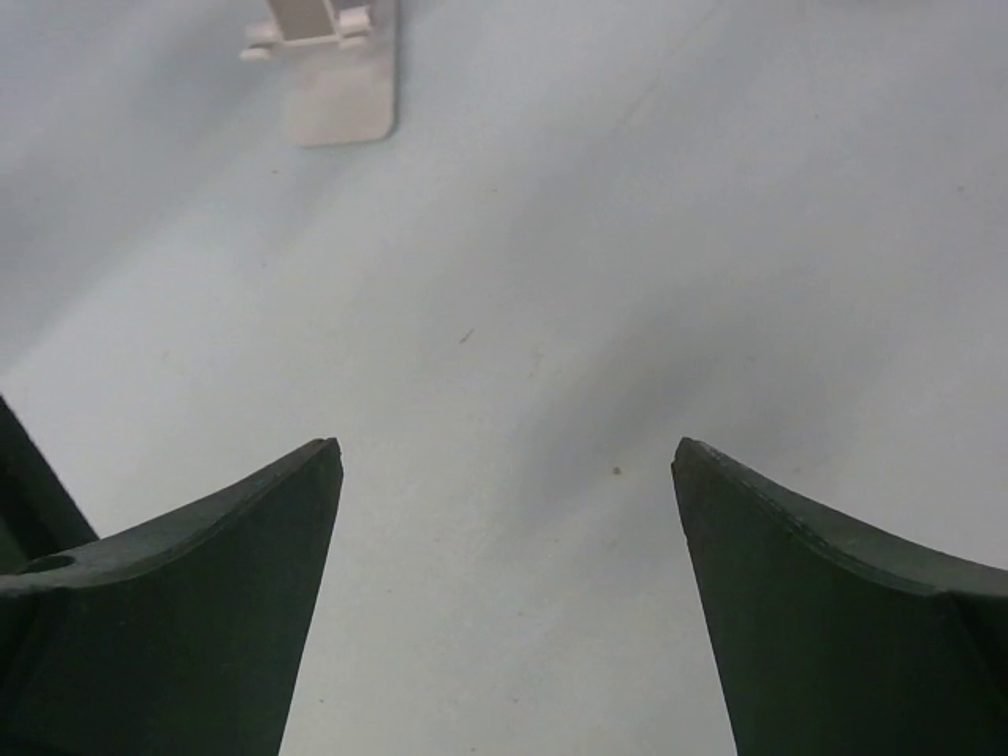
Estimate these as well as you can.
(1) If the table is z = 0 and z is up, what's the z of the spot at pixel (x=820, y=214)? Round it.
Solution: approximately 0 centimeters
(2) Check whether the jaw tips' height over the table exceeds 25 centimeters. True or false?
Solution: false
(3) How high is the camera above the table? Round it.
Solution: approximately 32 centimeters
